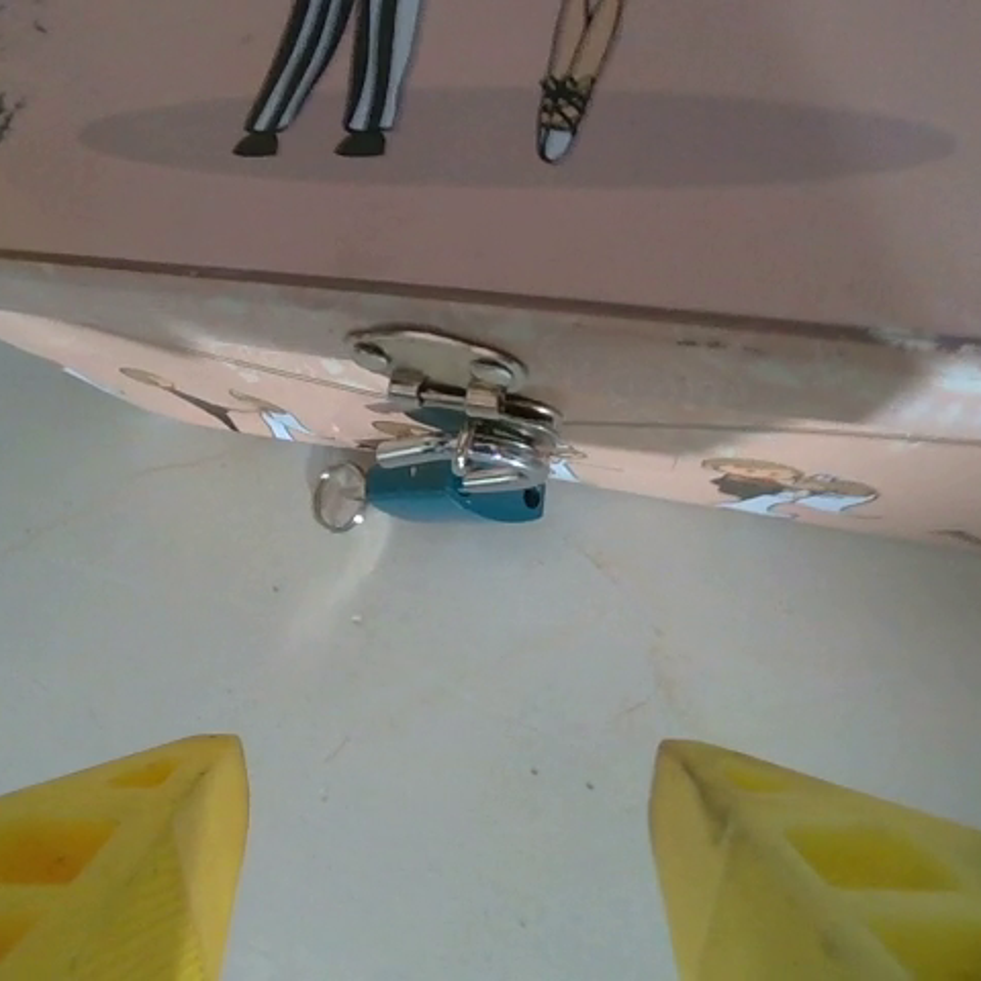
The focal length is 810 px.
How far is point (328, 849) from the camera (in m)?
0.163
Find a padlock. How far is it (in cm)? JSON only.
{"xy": [464, 483], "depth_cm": 13.3}
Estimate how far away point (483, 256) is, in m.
0.087
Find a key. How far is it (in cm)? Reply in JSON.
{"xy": [336, 497], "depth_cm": 18.2}
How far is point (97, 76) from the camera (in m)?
0.117
